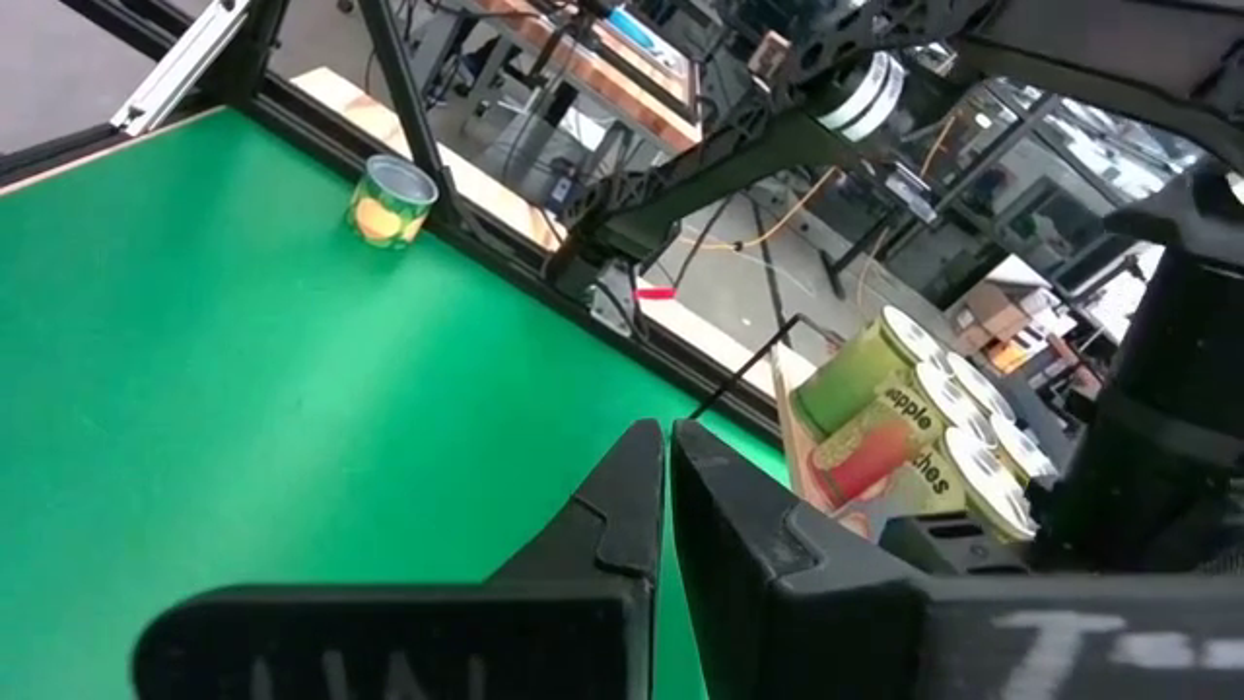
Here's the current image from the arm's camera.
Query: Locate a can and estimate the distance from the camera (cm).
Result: (395, 201), 54.0 centimeters
